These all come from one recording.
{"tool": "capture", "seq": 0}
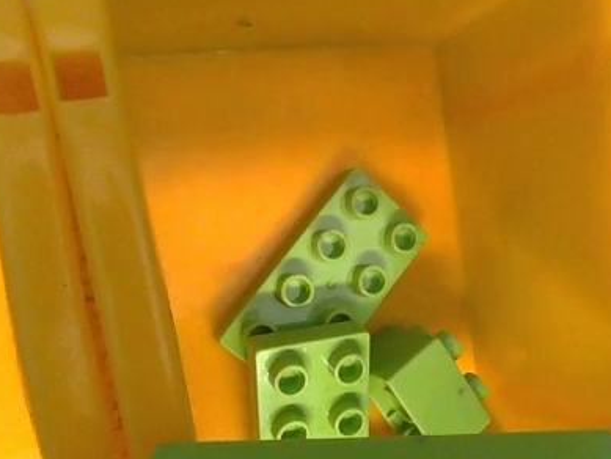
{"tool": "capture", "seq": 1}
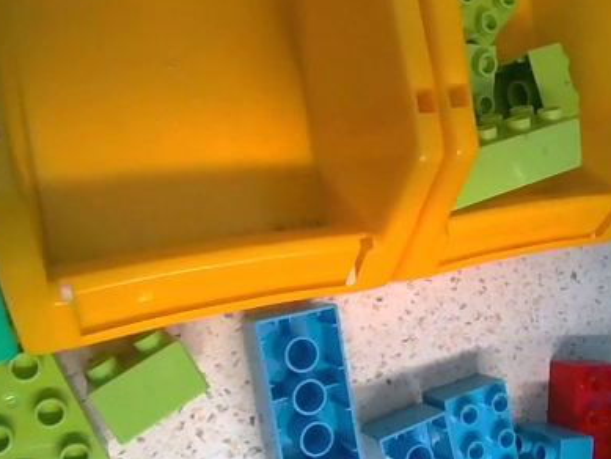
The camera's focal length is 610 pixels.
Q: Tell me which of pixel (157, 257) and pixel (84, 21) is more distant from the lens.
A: Pixel (84, 21)
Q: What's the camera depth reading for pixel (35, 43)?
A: 216 millimeters
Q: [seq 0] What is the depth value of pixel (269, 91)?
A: 181 millimeters
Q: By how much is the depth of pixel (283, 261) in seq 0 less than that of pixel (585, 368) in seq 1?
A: 95 millimeters
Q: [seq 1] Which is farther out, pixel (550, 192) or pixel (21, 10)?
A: Pixel (550, 192)
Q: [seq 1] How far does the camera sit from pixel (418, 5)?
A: 180 millimeters
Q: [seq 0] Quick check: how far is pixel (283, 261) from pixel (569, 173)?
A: 80 millimeters
